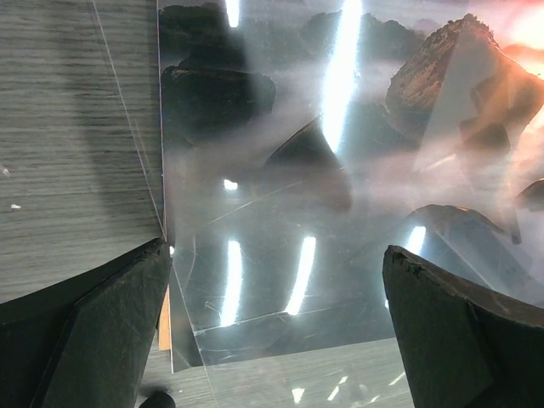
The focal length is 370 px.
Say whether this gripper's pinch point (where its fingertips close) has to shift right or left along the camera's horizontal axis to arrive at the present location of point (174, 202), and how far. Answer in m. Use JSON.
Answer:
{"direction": "left", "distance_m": 0.039}

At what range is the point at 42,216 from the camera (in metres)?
0.14

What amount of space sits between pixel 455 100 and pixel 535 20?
0.04 m

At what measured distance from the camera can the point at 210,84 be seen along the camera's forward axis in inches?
4.80

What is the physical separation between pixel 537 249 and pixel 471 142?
0.11 meters

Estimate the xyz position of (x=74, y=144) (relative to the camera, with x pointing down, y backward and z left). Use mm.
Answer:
(-20, -123, 66)

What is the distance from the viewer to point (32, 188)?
12.8cm

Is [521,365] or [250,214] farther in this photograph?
[250,214]

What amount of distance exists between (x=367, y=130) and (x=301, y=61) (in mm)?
40

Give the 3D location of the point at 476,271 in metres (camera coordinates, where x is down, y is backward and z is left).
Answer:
(0.041, -0.217, -0.123)

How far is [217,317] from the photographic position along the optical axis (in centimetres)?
18.7

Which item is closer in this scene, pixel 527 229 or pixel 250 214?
pixel 250 214

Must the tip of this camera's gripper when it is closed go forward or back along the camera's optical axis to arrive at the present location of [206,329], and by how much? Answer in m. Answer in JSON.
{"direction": "forward", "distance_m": 0.040}

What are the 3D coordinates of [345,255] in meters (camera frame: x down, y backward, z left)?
(0.026, -0.183, -0.037)

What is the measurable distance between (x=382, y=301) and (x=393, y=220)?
0.197 feet

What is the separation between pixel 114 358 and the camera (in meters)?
0.10

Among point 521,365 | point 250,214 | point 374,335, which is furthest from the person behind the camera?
point 374,335

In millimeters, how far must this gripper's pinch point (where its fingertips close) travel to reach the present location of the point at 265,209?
18

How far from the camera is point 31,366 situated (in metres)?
0.07

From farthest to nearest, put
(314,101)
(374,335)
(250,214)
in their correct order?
(374,335), (250,214), (314,101)

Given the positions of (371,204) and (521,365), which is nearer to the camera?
(521,365)

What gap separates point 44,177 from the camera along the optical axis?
5.00 inches

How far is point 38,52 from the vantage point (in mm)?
106

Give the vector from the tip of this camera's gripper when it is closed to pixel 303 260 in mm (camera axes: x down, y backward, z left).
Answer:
(9, -29, -15)

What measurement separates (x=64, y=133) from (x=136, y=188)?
30 mm

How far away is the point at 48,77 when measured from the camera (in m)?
0.11
